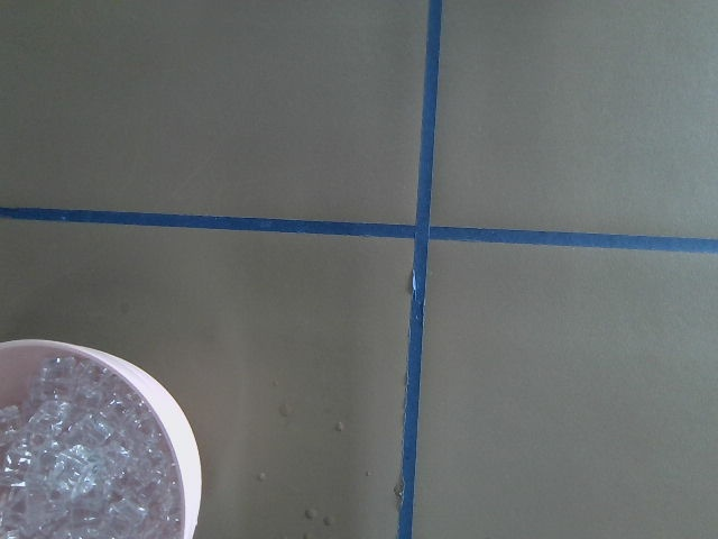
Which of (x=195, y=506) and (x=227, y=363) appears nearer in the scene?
(x=195, y=506)

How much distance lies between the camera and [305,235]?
1.328ft

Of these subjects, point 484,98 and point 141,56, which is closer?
point 484,98

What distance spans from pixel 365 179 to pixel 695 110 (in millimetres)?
250

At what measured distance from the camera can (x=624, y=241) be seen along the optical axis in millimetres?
383

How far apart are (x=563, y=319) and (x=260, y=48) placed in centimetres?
31.6

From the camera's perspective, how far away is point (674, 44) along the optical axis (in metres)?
0.387

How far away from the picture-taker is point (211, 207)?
0.413m

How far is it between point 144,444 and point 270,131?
9.82 inches

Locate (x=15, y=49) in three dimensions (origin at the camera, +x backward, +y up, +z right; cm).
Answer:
(-43.7, 18.5, -29.3)

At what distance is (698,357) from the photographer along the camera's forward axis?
1.226ft

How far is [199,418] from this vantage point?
0.404 meters

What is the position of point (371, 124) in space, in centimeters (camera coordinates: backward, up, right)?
(-40.5, 11.2, 0.9)

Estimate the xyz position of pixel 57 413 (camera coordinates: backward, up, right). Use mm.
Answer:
(-366, -103, -214)

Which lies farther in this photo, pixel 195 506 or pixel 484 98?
pixel 484 98

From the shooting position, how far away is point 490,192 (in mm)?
393

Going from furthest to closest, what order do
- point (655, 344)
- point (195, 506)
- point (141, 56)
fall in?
1. point (141, 56)
2. point (655, 344)
3. point (195, 506)

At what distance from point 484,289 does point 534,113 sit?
0.138 meters

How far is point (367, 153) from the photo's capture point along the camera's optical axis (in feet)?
1.324

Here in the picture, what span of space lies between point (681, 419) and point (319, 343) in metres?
0.269

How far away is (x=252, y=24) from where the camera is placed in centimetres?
41.8

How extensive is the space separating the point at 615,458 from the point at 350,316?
21.8 cm

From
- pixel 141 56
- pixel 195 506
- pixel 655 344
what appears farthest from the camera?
pixel 141 56
